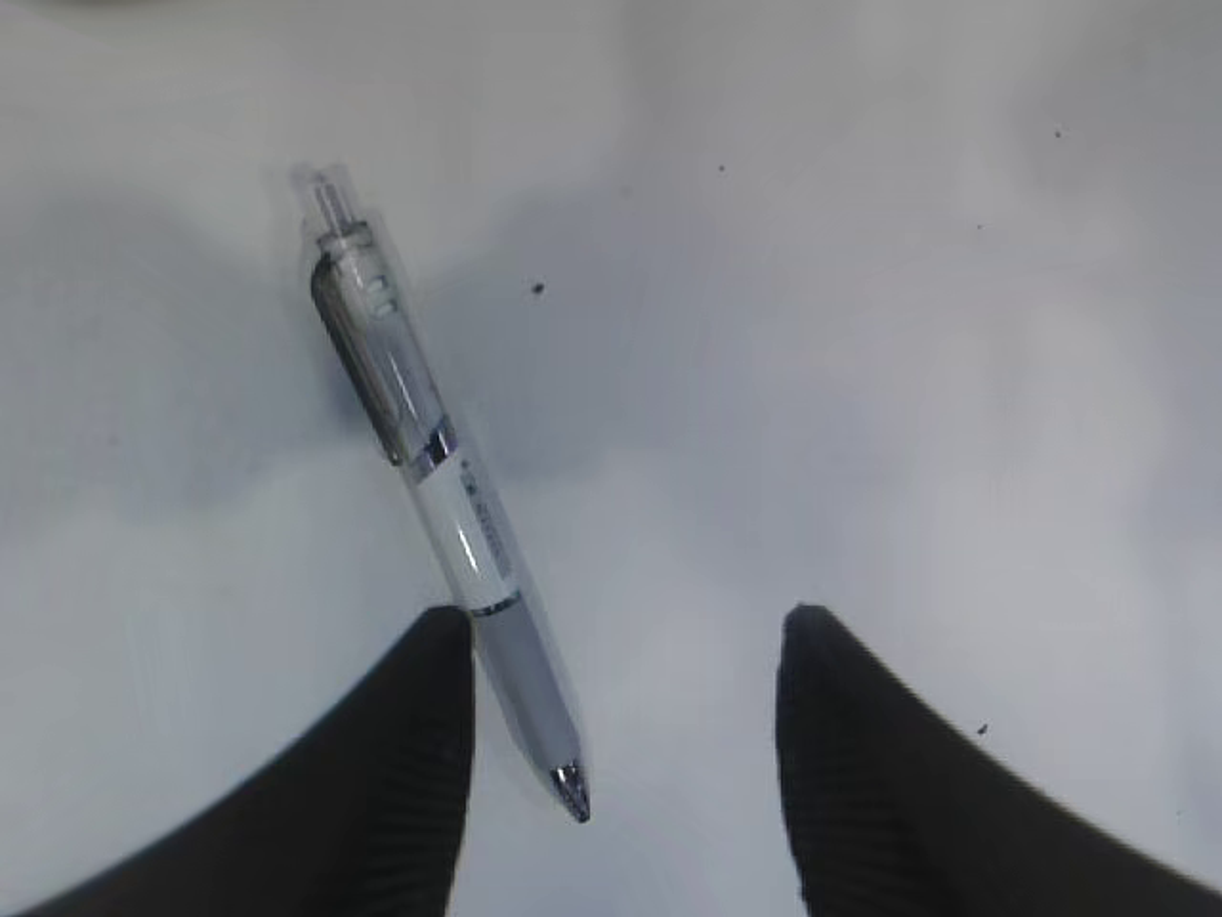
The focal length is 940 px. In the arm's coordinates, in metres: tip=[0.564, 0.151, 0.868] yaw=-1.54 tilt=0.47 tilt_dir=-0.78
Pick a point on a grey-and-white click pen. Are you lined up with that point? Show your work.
Grey-and-white click pen: pixel (447, 507)
Where the gripper would land: (490, 558)
Error right in the image ≈ -0.009 m
Error up in the image ≈ 0.011 m
Image right, in the arm's axes = (cos(yaw), sin(yaw)) = (cos(-1.54), sin(-1.54)) = (0.031, -1.000)
Image up, in the arm's axes = (-sin(yaw), cos(yaw)) = (1.000, 0.031)
Move = error right · image right + error up · image up = -0.009 · (0.031, -1.000) + 0.011 · (1.000, 0.031) = (0.011, 0.009) m
Target = tip + move = (0.564, 0.151) + (0.011, 0.009) = (0.575, 0.160) m
Length of the move = √(0.011² + 0.009²) = 0.014 m
Lined up (within 0.02 m)? 0.014 < 0.02, so yes
